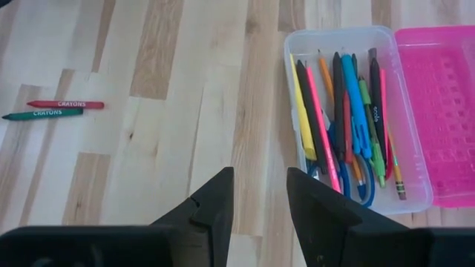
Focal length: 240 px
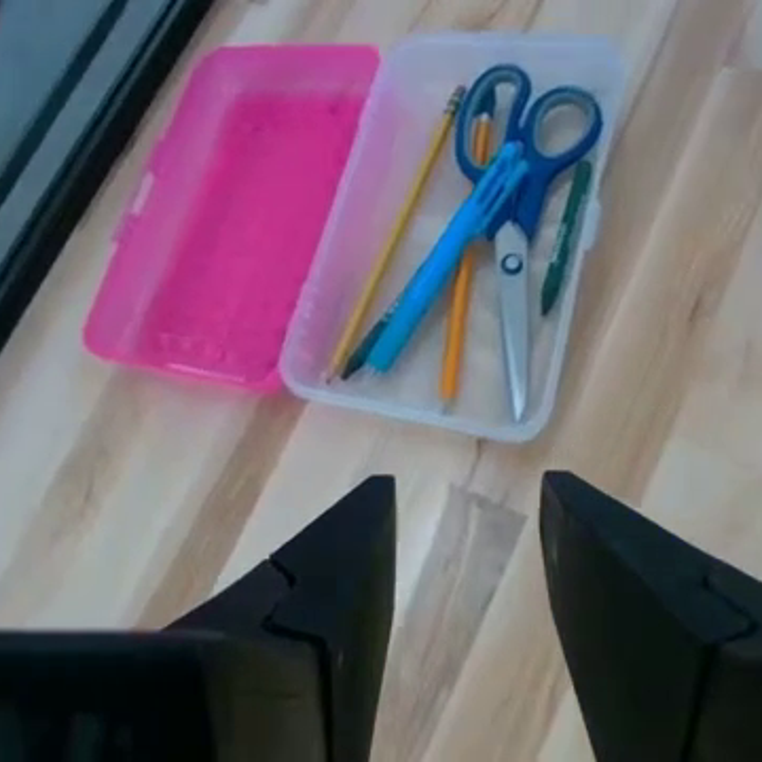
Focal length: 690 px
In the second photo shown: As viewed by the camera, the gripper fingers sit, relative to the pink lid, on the right.
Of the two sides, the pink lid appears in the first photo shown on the right.
